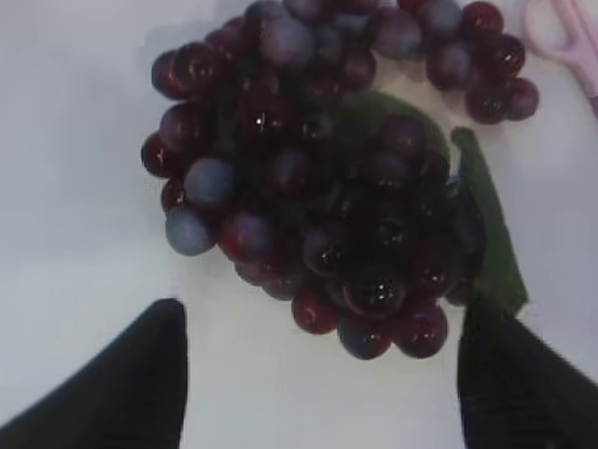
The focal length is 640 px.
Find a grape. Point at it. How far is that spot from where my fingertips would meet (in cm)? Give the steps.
Where the fingertips would meet: pixel (324, 341), depth ≈ 12.0 cm
Grape: pixel (332, 159), depth ≈ 22.2 cm
Ahead = object depth - fingertip depth = 22.2 - 12.0 = 10.2 cm
Right of the fingertips ≈ 0.5 cm
Down from the fingertips ≈ -3.6 cm
Distance = √(ahead² + right² + down²) = √(10.2² + 0.5² + (-3.6)²) = 10.8 cm
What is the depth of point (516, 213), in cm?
27.8
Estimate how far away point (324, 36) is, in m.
0.231
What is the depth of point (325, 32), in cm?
23.2
